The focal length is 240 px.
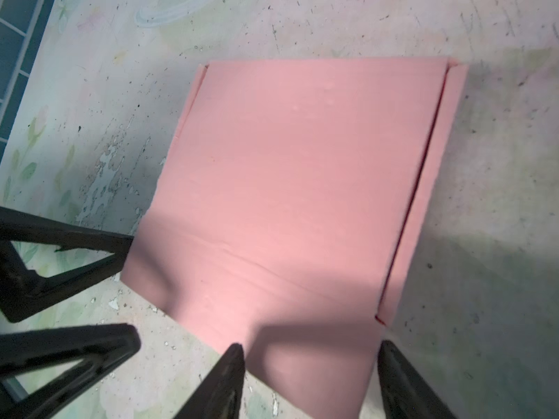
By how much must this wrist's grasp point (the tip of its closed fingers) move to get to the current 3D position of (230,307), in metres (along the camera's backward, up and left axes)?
(-0.022, 0.011, 0.033)

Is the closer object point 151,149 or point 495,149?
point 495,149

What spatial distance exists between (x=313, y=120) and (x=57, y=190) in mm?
373

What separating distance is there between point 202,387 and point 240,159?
9.6 centimetres

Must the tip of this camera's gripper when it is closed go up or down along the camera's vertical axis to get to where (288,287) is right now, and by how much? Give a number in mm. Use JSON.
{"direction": "up", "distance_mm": 22}

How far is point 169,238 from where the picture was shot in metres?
0.145

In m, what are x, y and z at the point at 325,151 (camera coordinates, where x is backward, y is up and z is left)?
(-0.109, 0.025, -0.022)

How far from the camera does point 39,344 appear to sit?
90mm

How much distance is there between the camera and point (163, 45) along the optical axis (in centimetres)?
28.3

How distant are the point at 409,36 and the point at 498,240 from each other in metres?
0.125

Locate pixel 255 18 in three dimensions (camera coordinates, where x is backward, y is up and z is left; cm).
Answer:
(-21.8, 15.7, 1.9)

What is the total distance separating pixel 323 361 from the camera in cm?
8.8

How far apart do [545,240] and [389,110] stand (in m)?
0.089

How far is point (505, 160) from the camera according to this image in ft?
0.346

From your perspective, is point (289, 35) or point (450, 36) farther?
point (289, 35)

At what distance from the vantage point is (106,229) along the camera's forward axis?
0.268 m

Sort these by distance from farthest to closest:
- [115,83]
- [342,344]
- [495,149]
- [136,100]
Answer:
[115,83], [136,100], [495,149], [342,344]

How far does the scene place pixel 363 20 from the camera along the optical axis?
0.530 ft

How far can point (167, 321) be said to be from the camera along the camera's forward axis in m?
0.199

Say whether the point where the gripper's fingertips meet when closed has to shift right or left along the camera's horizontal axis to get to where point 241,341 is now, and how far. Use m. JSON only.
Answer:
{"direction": "left", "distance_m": 0.027}

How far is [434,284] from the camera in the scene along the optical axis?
0.362 feet

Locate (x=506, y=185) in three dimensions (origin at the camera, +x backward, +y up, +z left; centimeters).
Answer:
(-10.3, 1.1, -11.1)

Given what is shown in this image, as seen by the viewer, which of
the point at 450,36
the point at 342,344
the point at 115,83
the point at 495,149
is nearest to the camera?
the point at 342,344

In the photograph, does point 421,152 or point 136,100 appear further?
point 136,100

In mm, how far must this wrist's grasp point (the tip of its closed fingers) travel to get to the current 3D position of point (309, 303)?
18

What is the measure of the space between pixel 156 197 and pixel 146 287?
0.169ft

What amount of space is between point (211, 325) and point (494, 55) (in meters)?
0.197
